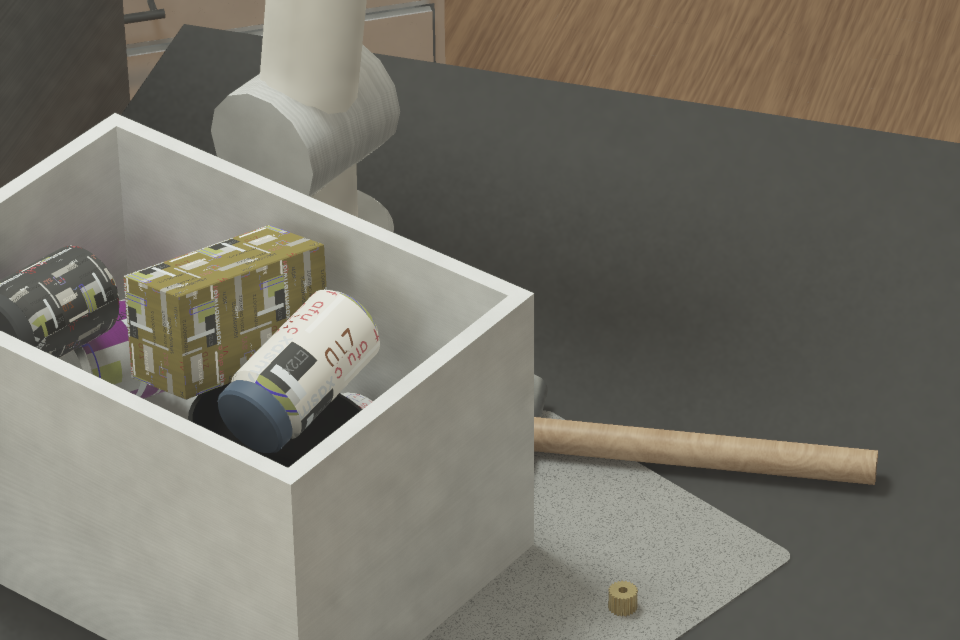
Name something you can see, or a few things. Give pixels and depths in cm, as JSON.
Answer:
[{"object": "box", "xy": [217, 307], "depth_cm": 259.2}, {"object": "gear", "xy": [622, 598], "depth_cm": 265.4}]

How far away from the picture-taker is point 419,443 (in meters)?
2.545

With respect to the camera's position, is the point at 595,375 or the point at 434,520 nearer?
the point at 434,520

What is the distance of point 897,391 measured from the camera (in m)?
2.872

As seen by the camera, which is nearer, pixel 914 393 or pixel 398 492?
pixel 398 492

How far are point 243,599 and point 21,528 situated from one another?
206 mm

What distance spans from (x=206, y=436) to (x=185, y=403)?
1.279 feet

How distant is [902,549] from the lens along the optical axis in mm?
2722

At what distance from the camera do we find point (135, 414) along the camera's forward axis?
2.499 m

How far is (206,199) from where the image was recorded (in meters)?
2.749

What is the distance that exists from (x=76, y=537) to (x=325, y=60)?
45.0cm

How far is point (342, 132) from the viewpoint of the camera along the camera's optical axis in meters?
2.898

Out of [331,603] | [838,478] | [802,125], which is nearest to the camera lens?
[331,603]

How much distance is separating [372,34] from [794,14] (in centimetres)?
85.9

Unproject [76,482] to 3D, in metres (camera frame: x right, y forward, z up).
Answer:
(-0.272, 2.578, -0.110)

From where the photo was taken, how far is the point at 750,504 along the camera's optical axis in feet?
9.071

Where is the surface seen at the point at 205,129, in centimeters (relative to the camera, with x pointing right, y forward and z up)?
(-22.8, 317.2, 15.8)

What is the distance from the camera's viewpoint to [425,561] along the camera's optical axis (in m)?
2.609
